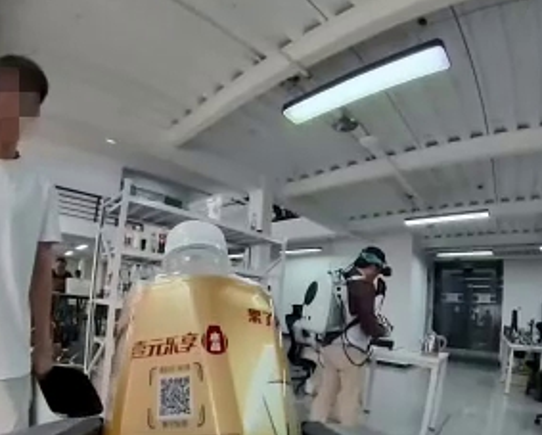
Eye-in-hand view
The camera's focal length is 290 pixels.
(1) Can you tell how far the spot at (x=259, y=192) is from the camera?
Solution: 156.9 in
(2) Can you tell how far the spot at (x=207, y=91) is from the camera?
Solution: 101.1 in
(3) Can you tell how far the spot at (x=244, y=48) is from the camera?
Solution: 83.7 in
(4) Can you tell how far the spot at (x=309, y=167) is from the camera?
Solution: 155.3 in
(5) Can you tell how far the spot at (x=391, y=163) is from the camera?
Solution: 128.5 in
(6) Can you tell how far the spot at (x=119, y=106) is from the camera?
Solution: 104.4 in
